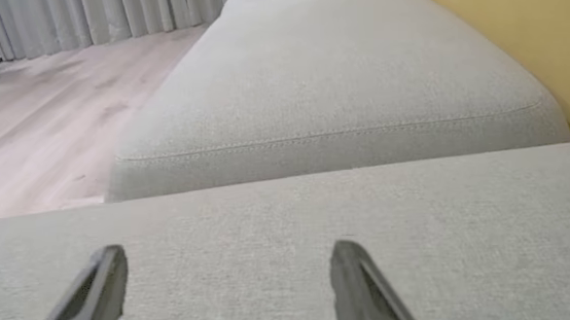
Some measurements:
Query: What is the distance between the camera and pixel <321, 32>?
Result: About 90.3 cm.
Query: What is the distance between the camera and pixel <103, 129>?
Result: About 184.7 cm.
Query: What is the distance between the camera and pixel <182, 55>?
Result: About 284.0 cm.
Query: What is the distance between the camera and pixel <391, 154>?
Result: About 58.7 cm.
